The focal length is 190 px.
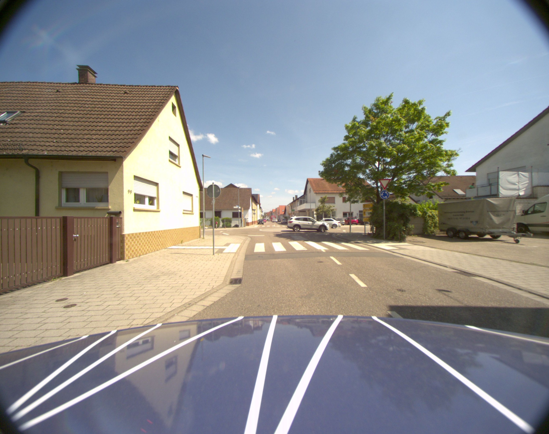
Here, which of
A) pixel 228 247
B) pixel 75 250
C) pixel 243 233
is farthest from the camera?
pixel 243 233

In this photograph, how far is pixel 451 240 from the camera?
12341mm

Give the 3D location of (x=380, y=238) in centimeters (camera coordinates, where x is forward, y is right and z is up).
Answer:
(1348, 731, -133)

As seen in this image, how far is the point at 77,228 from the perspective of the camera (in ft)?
17.5

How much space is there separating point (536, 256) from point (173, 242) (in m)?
15.8

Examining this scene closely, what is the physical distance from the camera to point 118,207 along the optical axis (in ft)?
22.4

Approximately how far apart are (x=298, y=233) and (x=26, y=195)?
55.1 ft

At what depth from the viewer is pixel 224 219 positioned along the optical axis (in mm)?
31596

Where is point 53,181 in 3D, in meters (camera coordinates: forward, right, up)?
(6.71, -7.75, 1.31)

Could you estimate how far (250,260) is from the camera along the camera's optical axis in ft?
25.9

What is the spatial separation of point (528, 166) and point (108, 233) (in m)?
30.8

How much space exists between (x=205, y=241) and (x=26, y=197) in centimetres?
797

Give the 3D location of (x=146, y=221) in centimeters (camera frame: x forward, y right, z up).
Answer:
(825, -552, -8)

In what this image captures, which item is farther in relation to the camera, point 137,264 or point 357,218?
point 357,218

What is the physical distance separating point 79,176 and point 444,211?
63.5 ft

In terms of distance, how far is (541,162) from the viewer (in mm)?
16610

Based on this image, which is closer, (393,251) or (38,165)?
(38,165)

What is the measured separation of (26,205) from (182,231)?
593 centimetres

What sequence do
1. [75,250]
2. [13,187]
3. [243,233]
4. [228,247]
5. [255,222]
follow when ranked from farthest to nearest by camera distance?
[255,222]
[243,233]
[228,247]
[13,187]
[75,250]

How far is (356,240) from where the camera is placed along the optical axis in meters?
13.8

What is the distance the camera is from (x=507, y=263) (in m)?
6.57

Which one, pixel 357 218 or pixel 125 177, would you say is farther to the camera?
pixel 357 218

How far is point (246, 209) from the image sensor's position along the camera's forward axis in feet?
125
